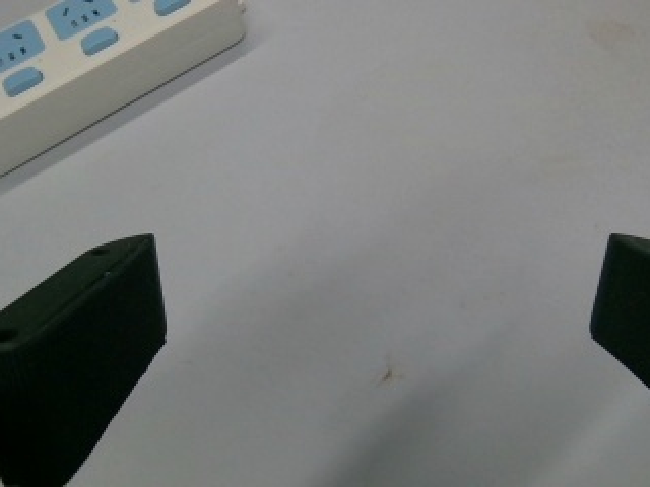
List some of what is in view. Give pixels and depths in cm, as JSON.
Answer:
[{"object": "strip", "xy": [76, 70], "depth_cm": 22.2}]

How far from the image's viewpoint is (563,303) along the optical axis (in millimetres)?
157

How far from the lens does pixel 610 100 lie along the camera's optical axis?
0.634 ft

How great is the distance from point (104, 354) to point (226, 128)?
170 mm

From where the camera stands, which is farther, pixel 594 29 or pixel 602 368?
pixel 594 29

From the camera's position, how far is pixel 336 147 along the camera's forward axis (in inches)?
8.18

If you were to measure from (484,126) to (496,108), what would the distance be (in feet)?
0.040

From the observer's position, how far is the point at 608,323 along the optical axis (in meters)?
0.086

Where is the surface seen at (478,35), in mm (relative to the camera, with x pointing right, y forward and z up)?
(80, 226, 109)

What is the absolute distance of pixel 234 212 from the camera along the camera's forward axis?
201mm

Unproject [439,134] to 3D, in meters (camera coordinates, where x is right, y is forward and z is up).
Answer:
(0.053, 0.201, 0.050)

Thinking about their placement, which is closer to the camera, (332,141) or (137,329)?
(137,329)

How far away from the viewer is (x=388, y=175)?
0.196 metres

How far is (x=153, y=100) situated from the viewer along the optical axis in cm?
24.5

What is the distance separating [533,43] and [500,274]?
13.0 cm

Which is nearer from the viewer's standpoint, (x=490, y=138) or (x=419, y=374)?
(x=419, y=374)

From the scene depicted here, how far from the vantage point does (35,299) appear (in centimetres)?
6.9

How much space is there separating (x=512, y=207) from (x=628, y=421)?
0.086 metres
